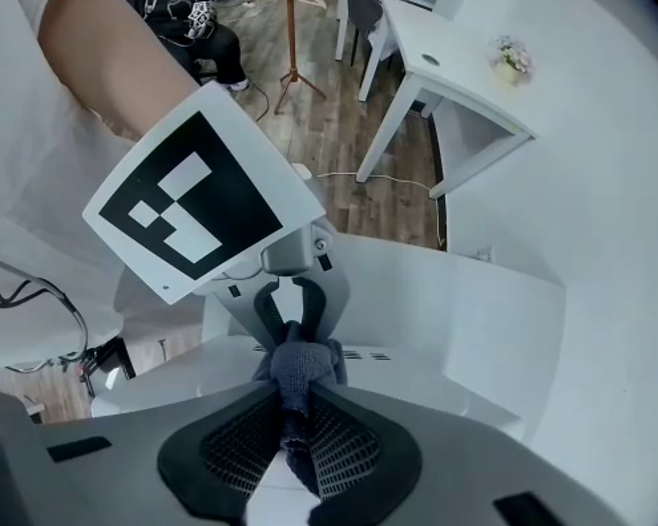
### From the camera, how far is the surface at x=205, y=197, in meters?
0.071 meters

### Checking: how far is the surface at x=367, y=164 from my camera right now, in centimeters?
108.2 centimeters

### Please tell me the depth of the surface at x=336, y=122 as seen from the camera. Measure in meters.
1.296 meters

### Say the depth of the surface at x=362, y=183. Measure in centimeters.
126.0 centimeters

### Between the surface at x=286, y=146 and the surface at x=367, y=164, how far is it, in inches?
21.3 inches

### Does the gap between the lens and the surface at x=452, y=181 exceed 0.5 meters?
Yes

